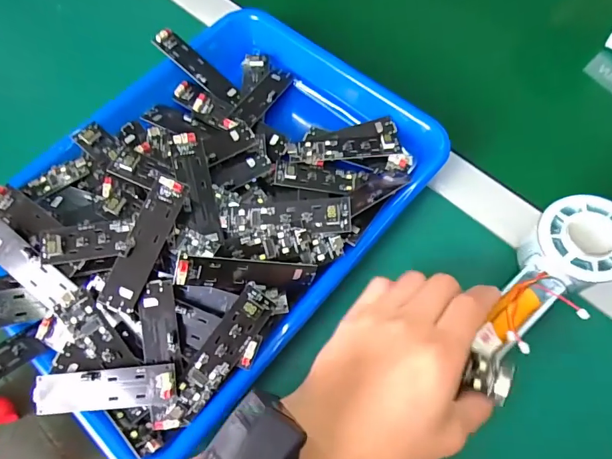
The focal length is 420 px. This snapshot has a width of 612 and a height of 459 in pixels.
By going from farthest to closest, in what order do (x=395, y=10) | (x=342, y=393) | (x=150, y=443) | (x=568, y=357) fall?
(x=395, y=10) > (x=568, y=357) > (x=150, y=443) > (x=342, y=393)

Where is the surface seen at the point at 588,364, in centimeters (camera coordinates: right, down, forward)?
(20.2, 9.7, 30.0)

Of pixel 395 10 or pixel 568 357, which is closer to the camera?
pixel 568 357

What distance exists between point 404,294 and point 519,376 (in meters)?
0.12

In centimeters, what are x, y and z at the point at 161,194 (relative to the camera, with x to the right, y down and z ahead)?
(-9.4, -2.3, 27.3)

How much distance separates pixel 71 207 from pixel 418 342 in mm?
257

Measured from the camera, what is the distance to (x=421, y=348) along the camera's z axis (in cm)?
22.7

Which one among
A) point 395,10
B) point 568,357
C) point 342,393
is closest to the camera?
point 342,393

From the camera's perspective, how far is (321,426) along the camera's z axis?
0.23 meters

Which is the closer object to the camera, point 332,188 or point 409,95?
point 332,188

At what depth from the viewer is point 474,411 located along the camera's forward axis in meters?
0.24

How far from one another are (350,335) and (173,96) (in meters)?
0.27

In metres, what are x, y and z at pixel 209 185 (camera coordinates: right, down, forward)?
(-0.069, -0.032, 0.300)

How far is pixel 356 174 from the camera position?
13.45 inches

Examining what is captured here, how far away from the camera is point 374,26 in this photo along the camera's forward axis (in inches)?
42.97

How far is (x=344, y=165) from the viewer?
344 mm

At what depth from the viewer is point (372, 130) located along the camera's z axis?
35.5cm

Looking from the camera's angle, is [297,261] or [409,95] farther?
[409,95]

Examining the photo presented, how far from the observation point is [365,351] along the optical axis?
0.24m

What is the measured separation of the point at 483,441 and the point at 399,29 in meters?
1.02

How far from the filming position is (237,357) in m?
0.27
